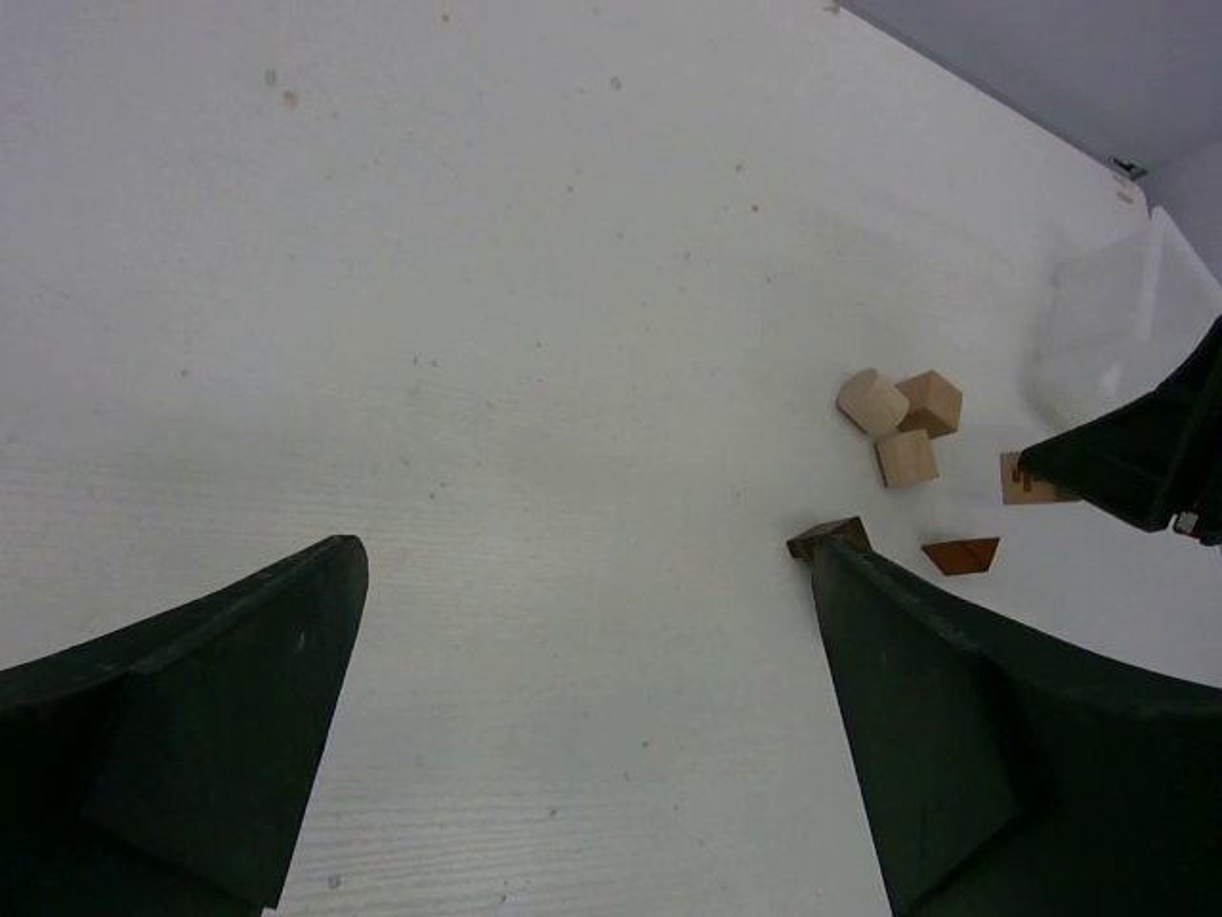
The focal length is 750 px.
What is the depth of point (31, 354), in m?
0.25
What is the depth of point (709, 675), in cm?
35.6
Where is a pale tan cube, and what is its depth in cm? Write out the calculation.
Location: (875, 405)
Edges: (848, 380), (898, 425)
Apparent size = √((898 - 848)² + (425 - 380)²) = 67 px
Physical size ≈ 3.9 cm
Distance = focal length · physical size / apparent size = 750 · 3.9 / 67 = 43.7 cm
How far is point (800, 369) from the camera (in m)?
0.43
